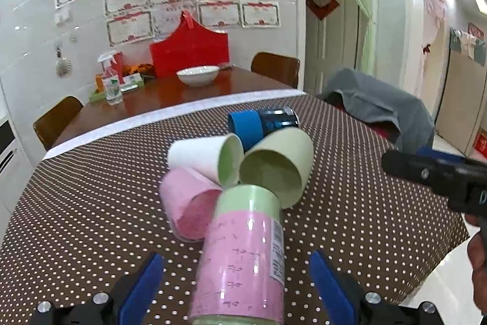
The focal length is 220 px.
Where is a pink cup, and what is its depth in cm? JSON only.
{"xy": [189, 195], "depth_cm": 20.5}
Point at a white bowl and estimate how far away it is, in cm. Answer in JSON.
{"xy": [197, 76], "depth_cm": 70.6}
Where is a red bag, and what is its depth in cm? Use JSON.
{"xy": [193, 46], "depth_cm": 92.6}
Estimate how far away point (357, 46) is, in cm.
153.8
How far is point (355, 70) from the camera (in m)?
0.66
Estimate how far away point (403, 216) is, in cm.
24.0
